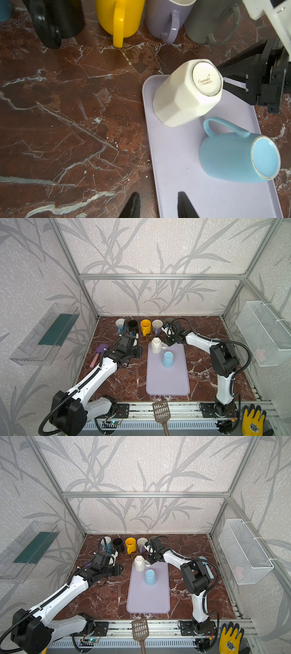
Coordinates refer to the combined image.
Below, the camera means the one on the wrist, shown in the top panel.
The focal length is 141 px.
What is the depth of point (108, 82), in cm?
25.9
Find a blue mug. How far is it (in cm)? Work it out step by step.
Pixel: (230, 157)
Opposite edges: (234, 181), (245, 129)
Size in pixels = sqrt((245 - 234)^2 + (181 - 129)^2) = 53 px
Real size: about 8.0 cm
Depth = focal length * real size / size in pixels = 141 * 8.0 / 53 = 21.3 cm
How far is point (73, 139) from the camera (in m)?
0.224
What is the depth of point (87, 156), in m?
0.226
